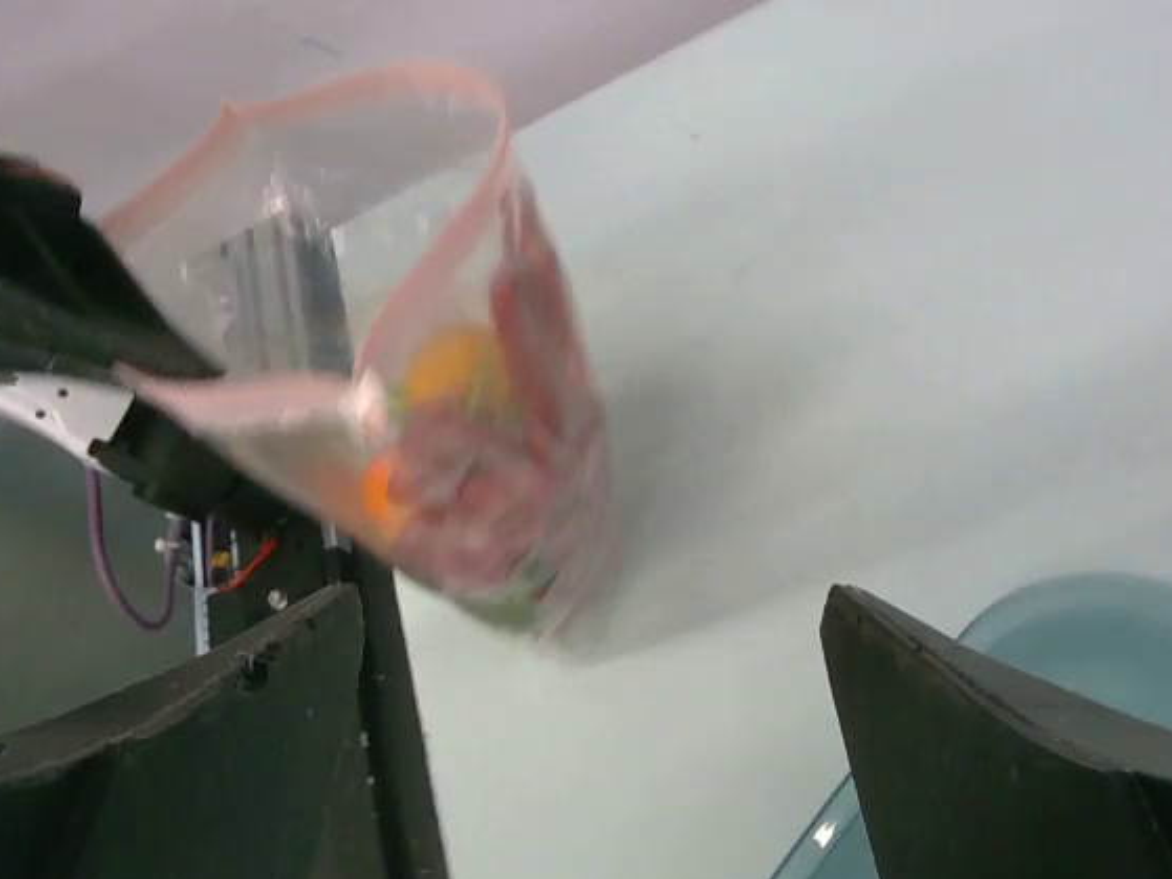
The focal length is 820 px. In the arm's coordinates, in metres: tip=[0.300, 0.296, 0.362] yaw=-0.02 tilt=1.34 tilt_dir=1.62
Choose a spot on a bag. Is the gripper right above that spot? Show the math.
Bag: pixel (437, 382)
Spot straight below the gripper: (786, 795)
Offset right in the image ≈ -0.079 m
Offset up in the image ≈ 0.110 m
Image right, in the arm's axes = (cos(yaw), sin(yaw)) = (cos(-0.02), sin(-0.02)) = (1.000, -0.020)
Image up, in the arm's axes = (-sin(yaw), cos(yaw)) = (0.020, 1.000)
Move = offset right × image right + offset up × image up = -0.079 × (1.000, -0.020) + 0.110 × (0.020, 1.000) = (-0.077, 0.112) m
New position = tip + move = (0.300, 0.296) + (-0.077, 0.112) = (0.223, 0.408) m
Distance to move = √((-0.077)² + 0.112²) = 0.136 m
Lined up (within 0.02 m)? 0.136 ≥ 0.02, so no
